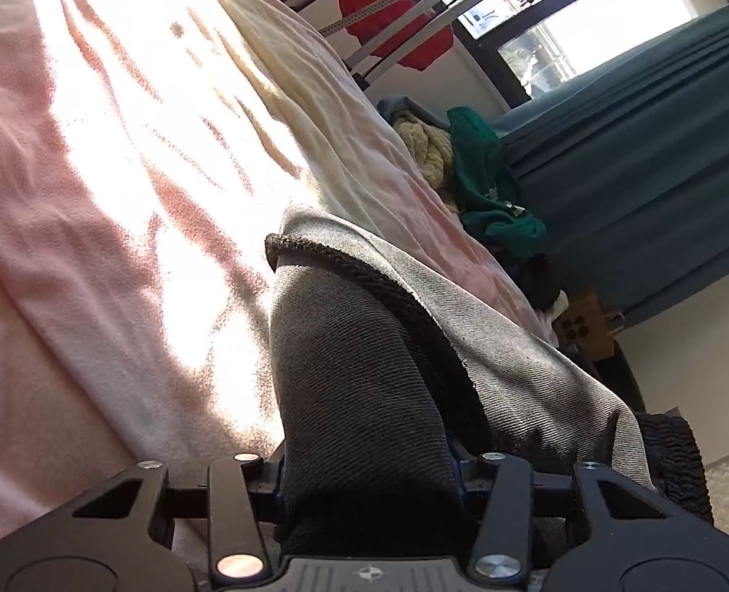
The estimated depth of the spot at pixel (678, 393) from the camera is 162.8 centimetres.
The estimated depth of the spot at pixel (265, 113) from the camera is 35.3 centimetres.
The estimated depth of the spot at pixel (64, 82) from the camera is 18.3 centimetres.
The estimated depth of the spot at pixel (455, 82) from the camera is 160.4 centimetres.
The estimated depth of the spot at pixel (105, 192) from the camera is 18.3 centimetres.
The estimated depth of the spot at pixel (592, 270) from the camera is 192.3 centimetres.
